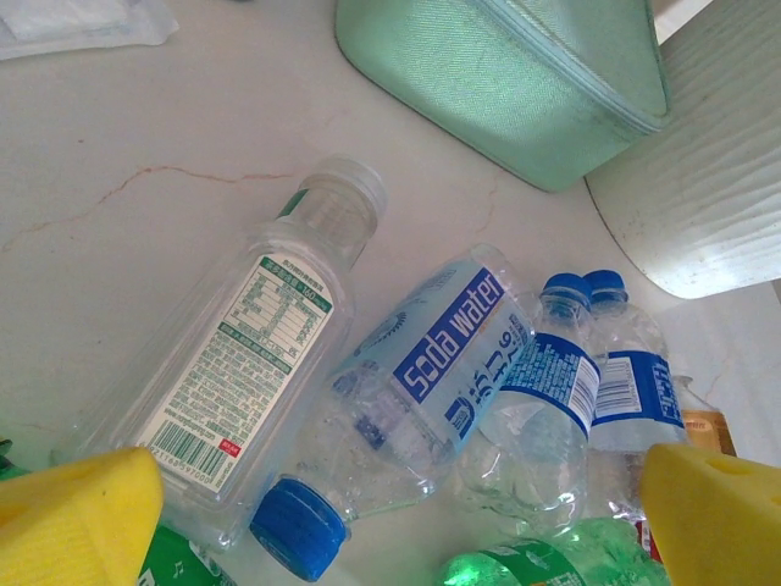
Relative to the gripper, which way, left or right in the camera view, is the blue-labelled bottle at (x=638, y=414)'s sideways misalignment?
right
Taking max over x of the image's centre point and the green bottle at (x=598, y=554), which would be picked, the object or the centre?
the object
